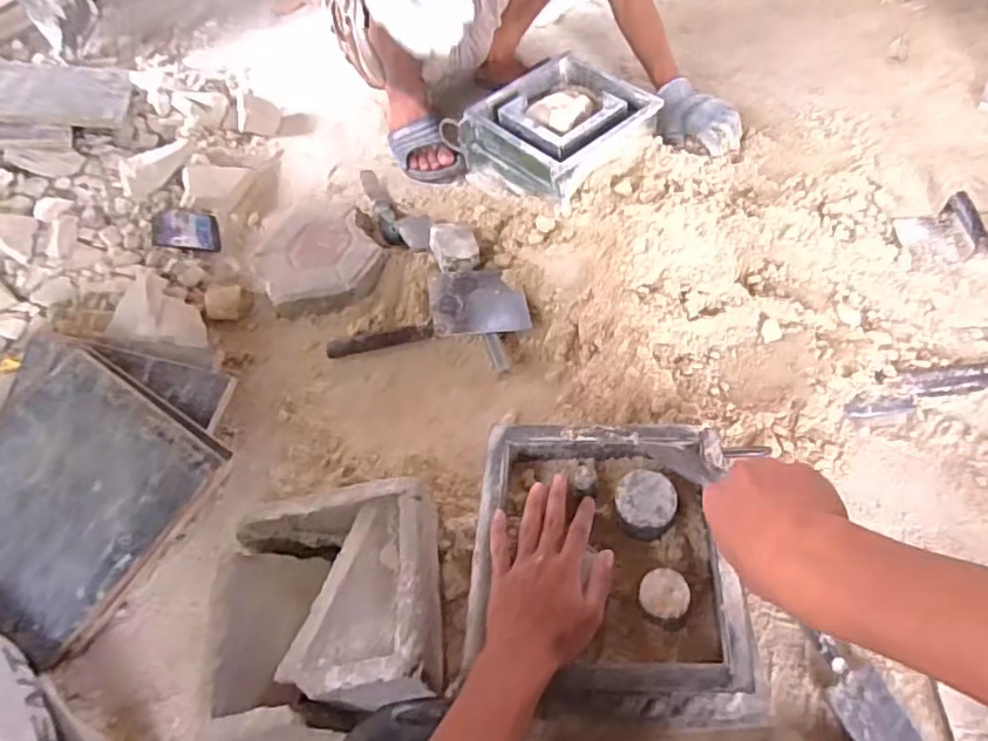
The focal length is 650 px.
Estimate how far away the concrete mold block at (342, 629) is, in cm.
66.3
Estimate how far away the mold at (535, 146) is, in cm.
108.5
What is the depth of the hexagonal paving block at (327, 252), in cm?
99.6
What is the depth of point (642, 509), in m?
0.636
